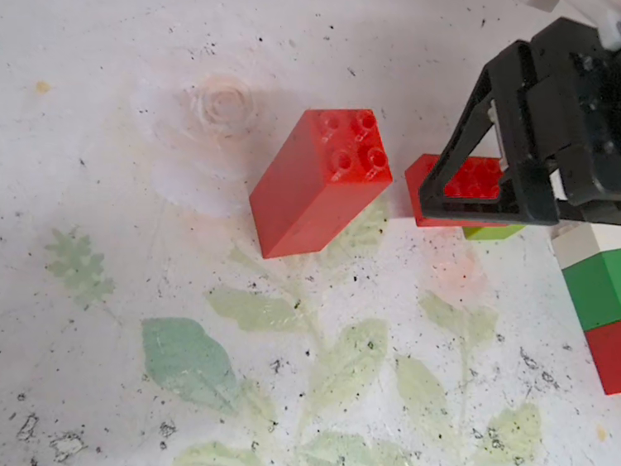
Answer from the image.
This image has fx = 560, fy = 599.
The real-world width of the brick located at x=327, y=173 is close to 0.042 meters.
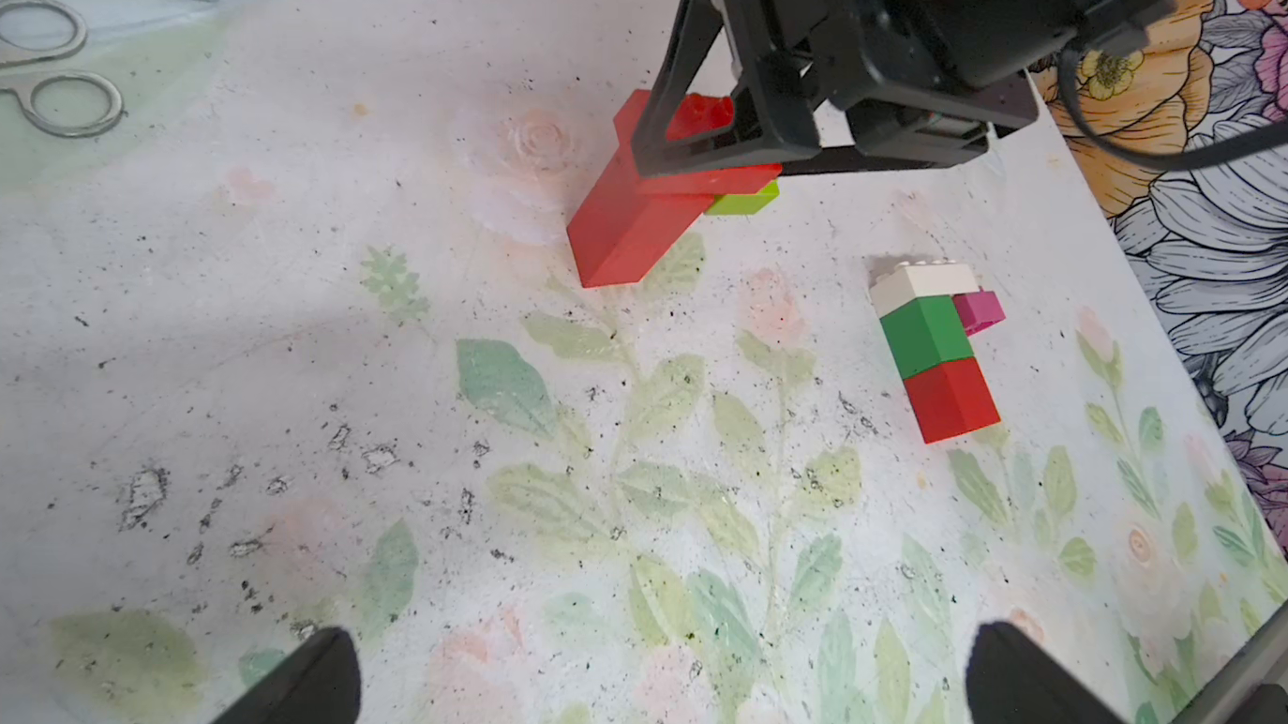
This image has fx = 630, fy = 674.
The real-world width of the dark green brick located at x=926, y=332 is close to 0.043 meters.
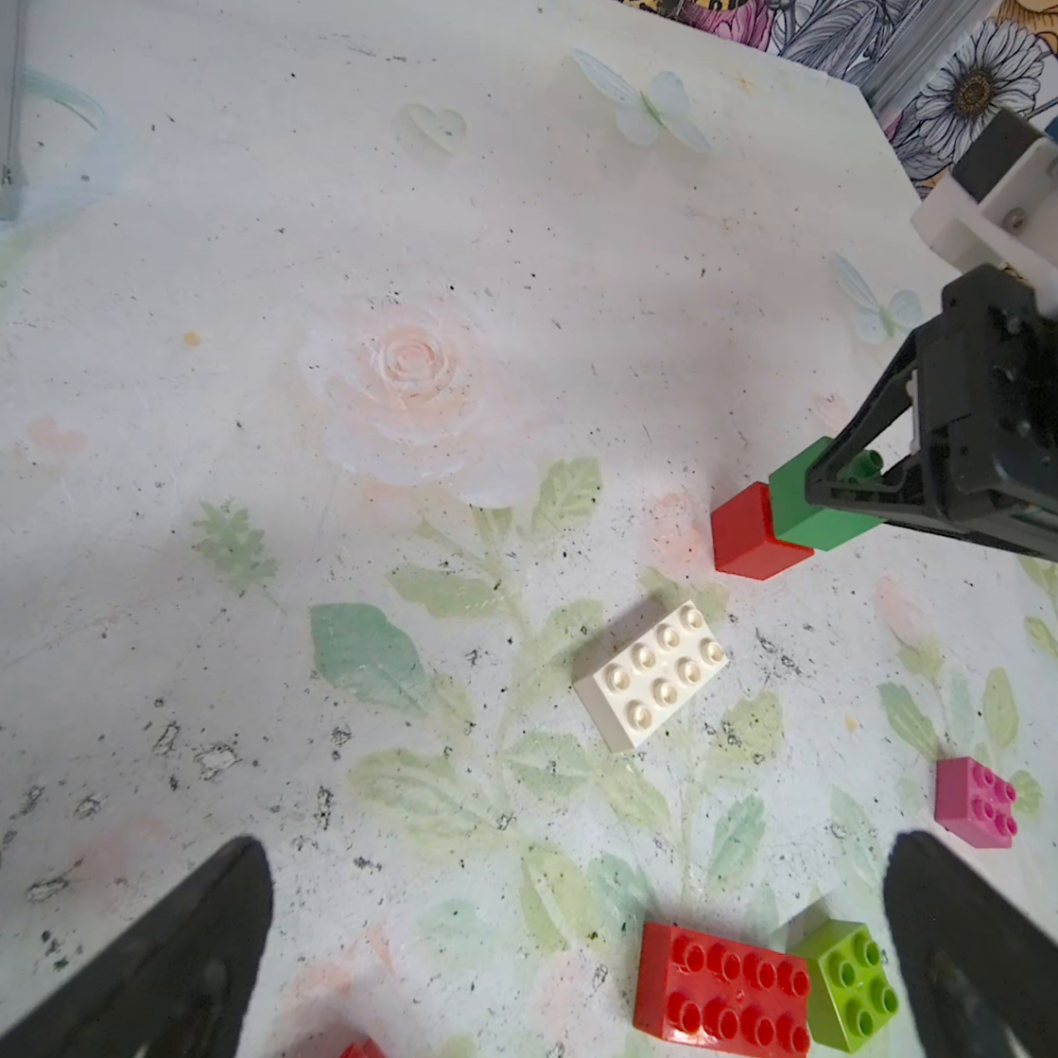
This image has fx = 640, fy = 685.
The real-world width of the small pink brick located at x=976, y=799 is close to 0.040 meters.
